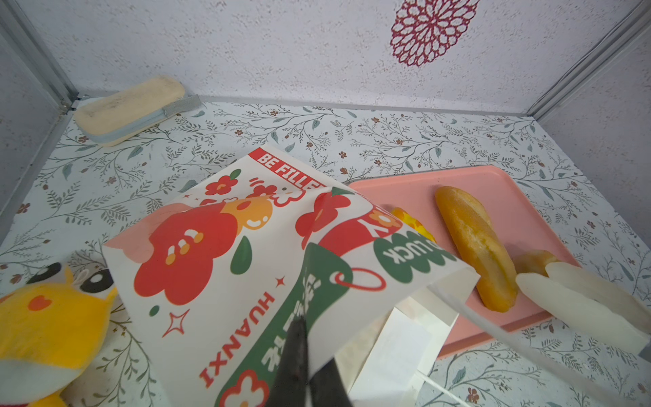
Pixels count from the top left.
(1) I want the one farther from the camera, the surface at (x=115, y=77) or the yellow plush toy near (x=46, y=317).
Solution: surface at (x=115, y=77)
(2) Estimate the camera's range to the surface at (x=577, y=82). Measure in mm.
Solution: 593
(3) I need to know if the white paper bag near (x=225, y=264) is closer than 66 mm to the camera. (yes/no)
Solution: no
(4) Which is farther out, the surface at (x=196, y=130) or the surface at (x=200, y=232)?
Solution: surface at (x=196, y=130)
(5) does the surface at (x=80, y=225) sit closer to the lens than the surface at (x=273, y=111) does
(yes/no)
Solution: yes
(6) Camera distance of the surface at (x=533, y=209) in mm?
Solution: 450
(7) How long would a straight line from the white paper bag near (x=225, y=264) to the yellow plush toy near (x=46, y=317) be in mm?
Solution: 199
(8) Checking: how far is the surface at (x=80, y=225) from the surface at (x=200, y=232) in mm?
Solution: 298
